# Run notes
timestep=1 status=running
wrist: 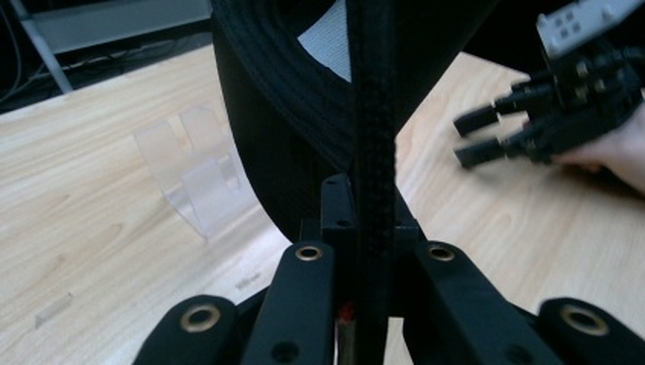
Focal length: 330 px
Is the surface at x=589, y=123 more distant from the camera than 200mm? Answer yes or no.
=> yes
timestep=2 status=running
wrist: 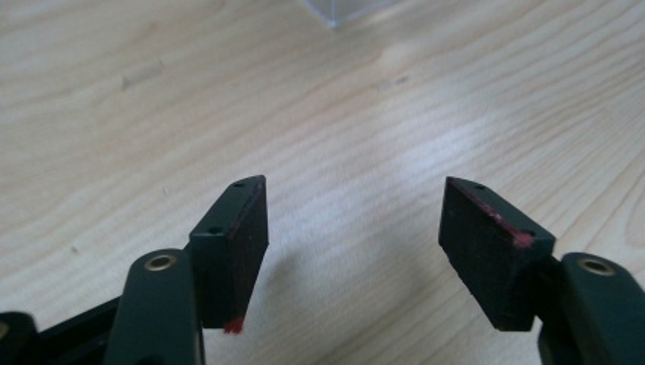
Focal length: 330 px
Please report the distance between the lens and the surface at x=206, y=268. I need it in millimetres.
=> 76
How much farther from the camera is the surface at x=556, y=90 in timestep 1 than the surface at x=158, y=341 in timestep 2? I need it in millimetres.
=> 277
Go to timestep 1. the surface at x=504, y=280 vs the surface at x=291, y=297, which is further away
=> surface at x=504, y=280
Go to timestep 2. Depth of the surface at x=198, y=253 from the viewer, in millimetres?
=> 75
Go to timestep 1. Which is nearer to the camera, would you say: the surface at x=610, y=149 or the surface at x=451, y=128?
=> surface at x=610, y=149
